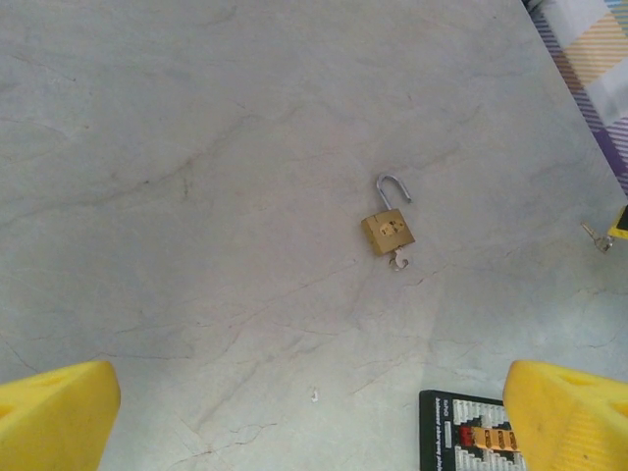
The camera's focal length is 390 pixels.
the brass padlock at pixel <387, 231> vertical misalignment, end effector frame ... 88 millimetres down.
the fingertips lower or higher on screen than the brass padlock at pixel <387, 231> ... Lower.
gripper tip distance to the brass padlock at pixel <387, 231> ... 297 millimetres.
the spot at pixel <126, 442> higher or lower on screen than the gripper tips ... Lower.
